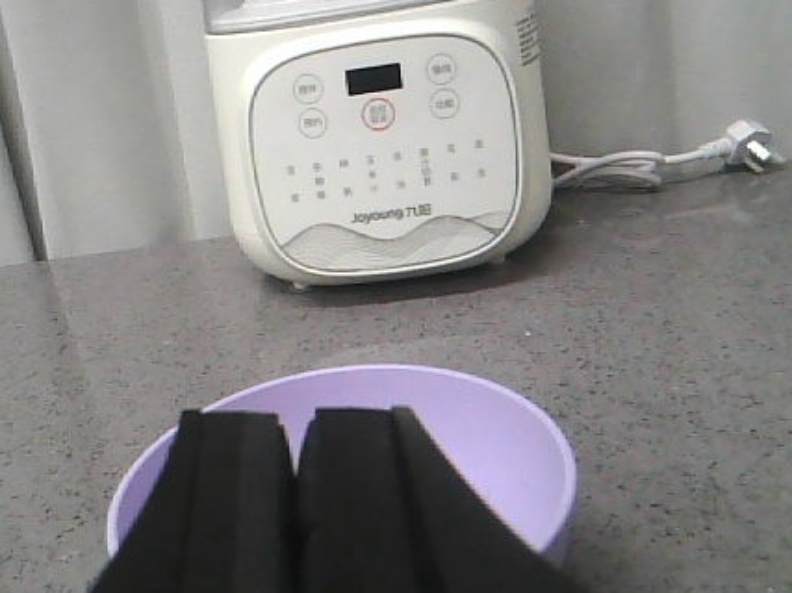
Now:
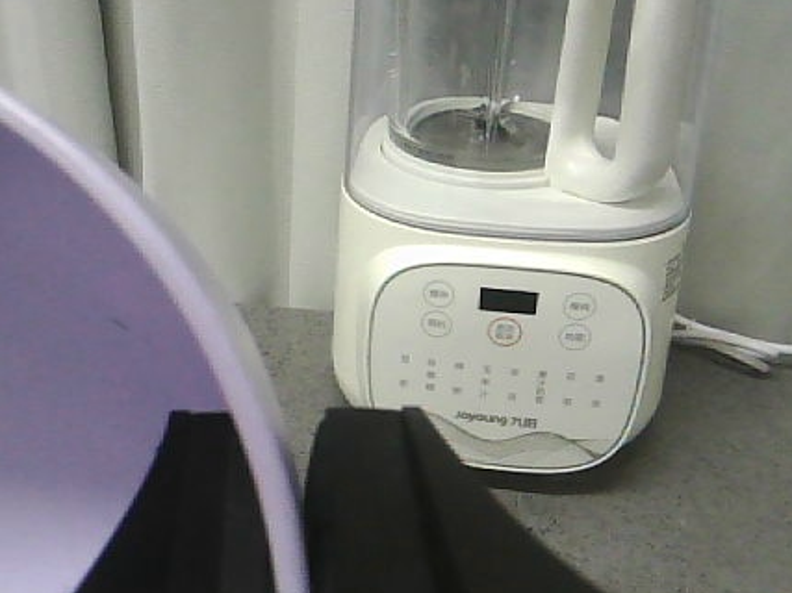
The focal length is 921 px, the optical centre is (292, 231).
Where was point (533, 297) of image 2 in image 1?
[396, 69]
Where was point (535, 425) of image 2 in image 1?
[429, 210]
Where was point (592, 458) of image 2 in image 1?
[493, 235]
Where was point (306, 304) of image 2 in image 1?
[213, 234]
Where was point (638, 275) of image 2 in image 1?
[490, 30]
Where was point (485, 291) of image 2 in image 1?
[350, 74]
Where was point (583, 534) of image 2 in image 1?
[500, 307]
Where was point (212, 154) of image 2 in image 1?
[90, 89]
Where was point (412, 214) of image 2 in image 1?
[270, 19]
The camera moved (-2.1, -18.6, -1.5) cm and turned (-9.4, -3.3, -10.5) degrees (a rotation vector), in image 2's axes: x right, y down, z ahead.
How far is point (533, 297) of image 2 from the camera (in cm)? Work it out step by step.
Same point in image 1: (396, 69)
Lens distortion: small
With the camera's turn undone = (396, 69) rotated by (9.4, 3.3, 10.5) degrees = (499, -66)
Shift in y = -66 - 297 = -363 px
Pixels from centre = -66 - 231 = -297 px
Depth = (focal length · move down - pixels from centre · move ahead) / shift = (921 · (-18.6) - (-297) · (-1.5)) / (-363) = (-17130.6 - 445.5) / (-363) = -17576.1 / (-363) = 48.4 cm
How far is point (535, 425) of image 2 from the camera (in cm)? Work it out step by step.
Same point in image 1: (429, 210)
Lens distortion: small
With the camera's turn undone = (429, 210) rotated by (9.4, 3.3, 10.5) degrees = (502, 88)
Shift in y = 88 - 425 = -337 px
Pixels from centre = 88 - 231 = -143 px
Depth = (focal length · move down - pixels from centre · move ahead) / shift = (921 · (-18.6) - (-143) · (-1.5)) / (-337) = (-17130.6 - 214.5) / (-337) = -17345.1 / (-337) = 51.5 cm
